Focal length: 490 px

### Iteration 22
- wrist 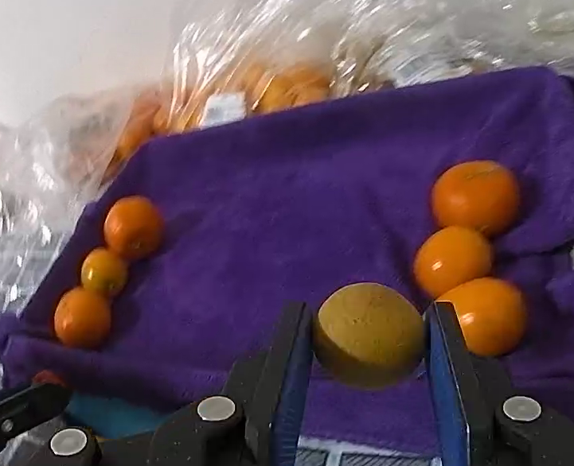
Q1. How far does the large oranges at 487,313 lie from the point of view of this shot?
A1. From the lens, the large oranges at 487,313 are about 16.8 cm away.

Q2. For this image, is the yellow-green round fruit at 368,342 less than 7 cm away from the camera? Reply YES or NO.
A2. NO


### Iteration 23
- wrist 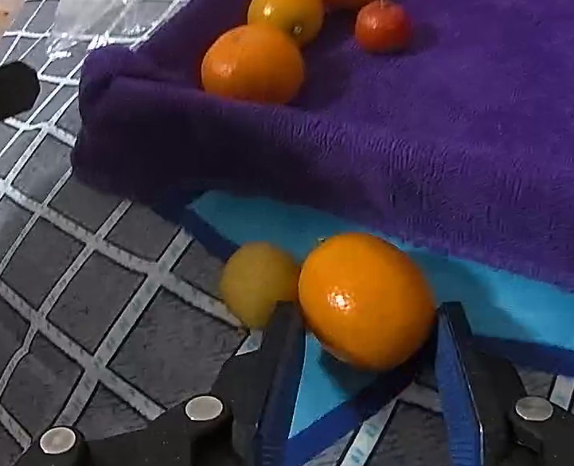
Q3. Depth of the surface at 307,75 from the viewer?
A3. The camera is separated from the surface at 307,75 by 19.7 cm.

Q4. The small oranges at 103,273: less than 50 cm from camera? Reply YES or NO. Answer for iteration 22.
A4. YES

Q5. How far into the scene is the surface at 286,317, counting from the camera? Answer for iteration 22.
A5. The z-distance from the camera to the surface at 286,317 is 11.1 cm.

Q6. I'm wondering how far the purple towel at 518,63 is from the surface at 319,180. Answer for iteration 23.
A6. The 3D distance between the surface at 319,180 and the purple towel at 518,63 comes to 9.7 cm.

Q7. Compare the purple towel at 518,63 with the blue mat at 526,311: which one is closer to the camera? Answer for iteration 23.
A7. Of the purple towel at 518,63 and the blue mat at 526,311, the shallower in depth is the blue mat.

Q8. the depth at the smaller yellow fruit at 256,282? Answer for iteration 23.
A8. Judging by eye, the smaller yellow fruit at 256,282 is 13.2 cm from the camera.

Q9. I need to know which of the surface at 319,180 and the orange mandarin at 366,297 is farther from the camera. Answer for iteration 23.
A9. Seen from the camera, of the surface at 319,180 and the orange mandarin at 366,297 the further one is the surface at 319,180.

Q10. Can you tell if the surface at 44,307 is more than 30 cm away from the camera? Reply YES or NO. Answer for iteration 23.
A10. NO

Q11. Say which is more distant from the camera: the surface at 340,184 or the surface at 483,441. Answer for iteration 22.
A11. Comparing the surface at 483,441 and the surface at 340,184, the more distant object is the surface at 340,184.

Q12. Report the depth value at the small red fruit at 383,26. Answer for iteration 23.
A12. The small red fruit at 383,26 is at a depth of 18.1 cm.

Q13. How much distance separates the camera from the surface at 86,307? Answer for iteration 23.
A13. Judging by eye, the surface at 86,307 is 16.8 cm from the camera.

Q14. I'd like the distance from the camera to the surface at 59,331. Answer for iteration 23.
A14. The distance between the lens and the surface at 59,331 is 16.5 cm.

